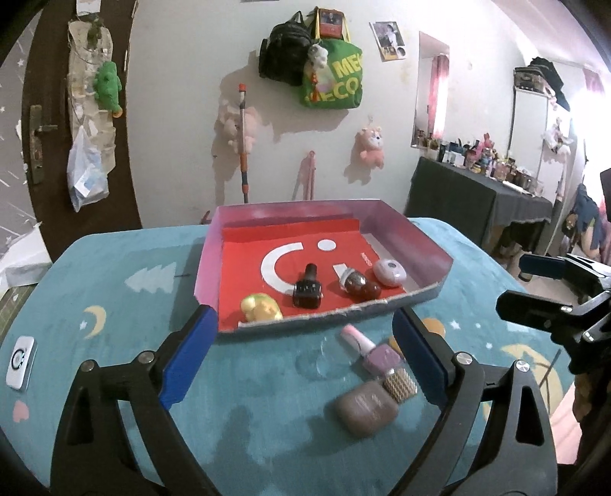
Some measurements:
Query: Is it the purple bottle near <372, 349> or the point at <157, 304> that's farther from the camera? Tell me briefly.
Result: The point at <157, 304> is more distant.
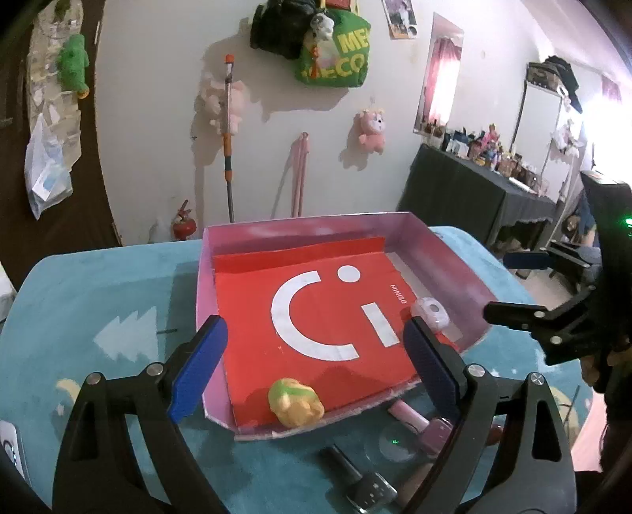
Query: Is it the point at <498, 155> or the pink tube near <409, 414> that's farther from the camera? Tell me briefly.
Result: The point at <498, 155> is more distant.
